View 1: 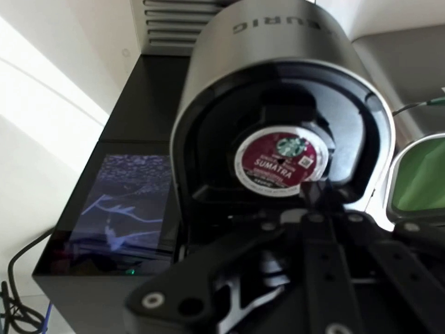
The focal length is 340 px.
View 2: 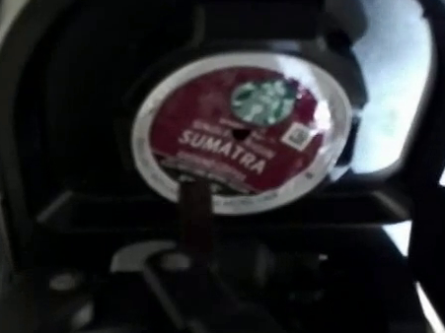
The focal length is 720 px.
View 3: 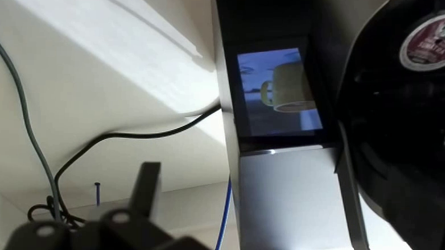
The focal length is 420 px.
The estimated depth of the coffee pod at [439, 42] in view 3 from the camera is 29.4 cm.
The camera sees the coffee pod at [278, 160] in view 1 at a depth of 18.0 cm.
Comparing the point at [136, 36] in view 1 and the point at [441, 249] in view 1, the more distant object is the point at [136, 36] in view 1.
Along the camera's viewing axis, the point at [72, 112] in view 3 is 74.0 cm out.
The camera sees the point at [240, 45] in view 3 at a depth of 38.9 cm.
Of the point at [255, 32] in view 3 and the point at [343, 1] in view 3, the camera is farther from the point at [255, 32] in view 3.
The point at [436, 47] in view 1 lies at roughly 36.6 cm from the camera.
